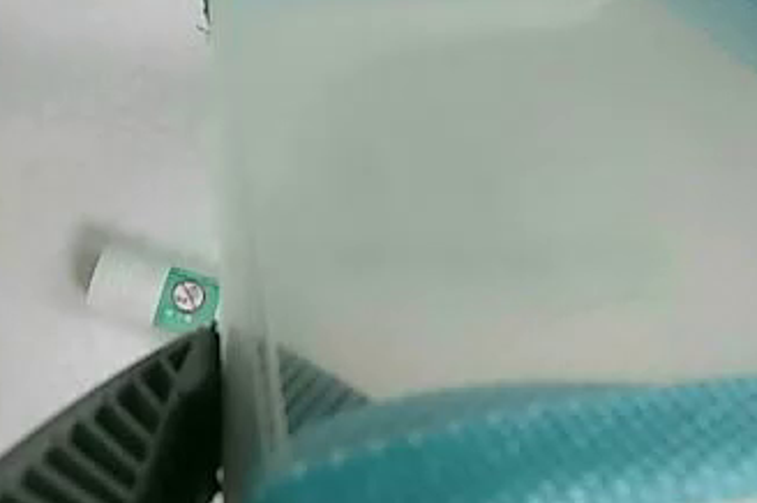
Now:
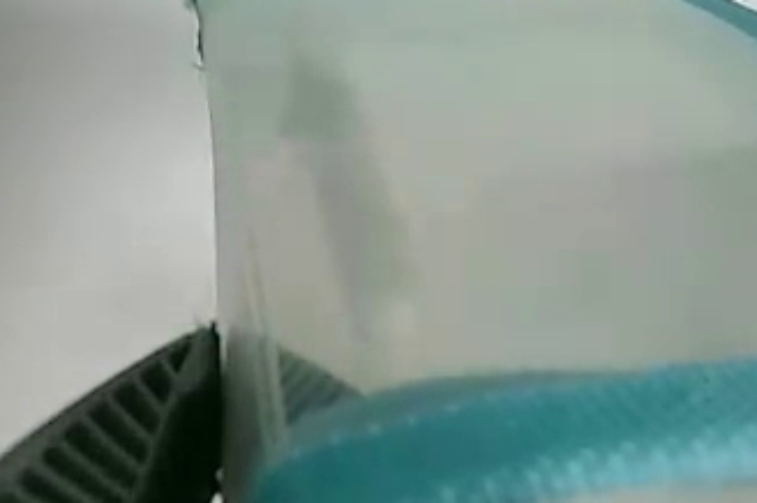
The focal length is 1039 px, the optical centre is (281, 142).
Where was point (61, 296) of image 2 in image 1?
out of view
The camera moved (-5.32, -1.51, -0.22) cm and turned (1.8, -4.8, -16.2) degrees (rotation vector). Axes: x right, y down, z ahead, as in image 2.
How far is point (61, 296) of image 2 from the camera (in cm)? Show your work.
In image 1: out of view, so can't triangulate
Depth by eye ≈ 32.8 cm
